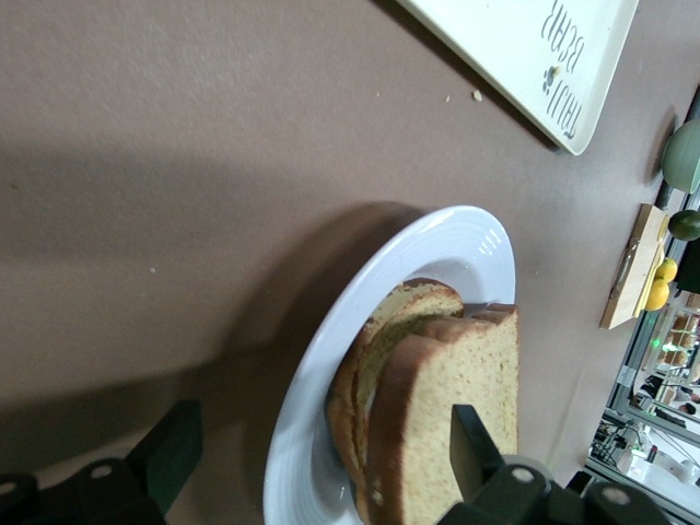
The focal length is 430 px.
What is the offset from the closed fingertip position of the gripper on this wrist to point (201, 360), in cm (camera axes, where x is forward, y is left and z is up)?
(0.4, 5.0, 2.5)

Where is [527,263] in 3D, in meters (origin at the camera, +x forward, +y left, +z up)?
(0.406, -0.167, 0.004)

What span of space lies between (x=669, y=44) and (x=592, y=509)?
27.21 inches

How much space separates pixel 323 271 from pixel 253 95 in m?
0.09

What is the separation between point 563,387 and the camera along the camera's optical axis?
0.70 metres

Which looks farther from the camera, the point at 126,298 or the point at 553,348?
the point at 553,348

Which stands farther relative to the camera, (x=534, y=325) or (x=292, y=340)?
(x=534, y=325)

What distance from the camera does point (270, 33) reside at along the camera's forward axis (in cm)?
14.9

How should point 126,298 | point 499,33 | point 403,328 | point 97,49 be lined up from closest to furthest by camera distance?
point 97,49 → point 126,298 → point 403,328 → point 499,33

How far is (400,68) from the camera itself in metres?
0.20

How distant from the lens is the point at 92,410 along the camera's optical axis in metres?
0.14

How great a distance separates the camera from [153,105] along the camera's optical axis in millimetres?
128

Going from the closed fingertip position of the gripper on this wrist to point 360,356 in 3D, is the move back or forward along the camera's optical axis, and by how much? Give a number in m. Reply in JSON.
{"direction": "forward", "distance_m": 0.043}

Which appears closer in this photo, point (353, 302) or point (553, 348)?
point (353, 302)

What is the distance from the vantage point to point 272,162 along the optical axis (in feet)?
0.54

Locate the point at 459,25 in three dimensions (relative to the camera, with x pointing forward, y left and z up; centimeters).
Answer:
(22.0, -5.6, 12.6)

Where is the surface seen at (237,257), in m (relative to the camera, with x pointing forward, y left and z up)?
(0.167, 0.045, 0.004)

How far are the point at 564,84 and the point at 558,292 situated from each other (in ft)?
0.85

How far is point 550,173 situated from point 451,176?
17.1 centimetres

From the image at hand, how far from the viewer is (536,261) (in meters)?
0.42

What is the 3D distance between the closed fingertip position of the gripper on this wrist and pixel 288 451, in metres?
0.02

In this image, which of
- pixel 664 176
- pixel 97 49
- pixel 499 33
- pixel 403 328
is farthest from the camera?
pixel 664 176

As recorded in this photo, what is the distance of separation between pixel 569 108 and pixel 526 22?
0.403 ft

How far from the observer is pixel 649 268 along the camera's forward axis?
35.46 inches

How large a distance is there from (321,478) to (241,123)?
175 mm

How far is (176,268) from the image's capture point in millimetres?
149

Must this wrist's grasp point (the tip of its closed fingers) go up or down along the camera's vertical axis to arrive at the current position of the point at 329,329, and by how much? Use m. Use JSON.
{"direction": "up", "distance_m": 0.038}
